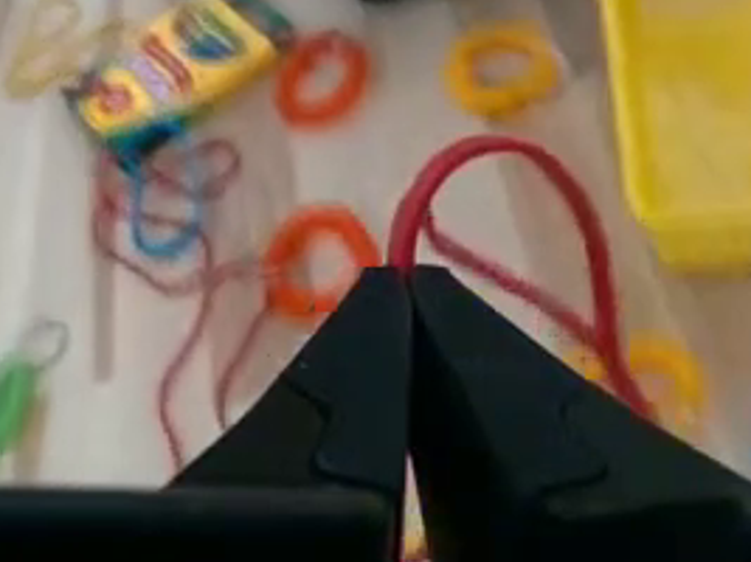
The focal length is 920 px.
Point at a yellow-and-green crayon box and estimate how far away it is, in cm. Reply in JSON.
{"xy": [206, 49], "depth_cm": 47.8}
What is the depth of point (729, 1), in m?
0.399
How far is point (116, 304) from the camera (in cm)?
40.7
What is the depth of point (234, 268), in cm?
40.1
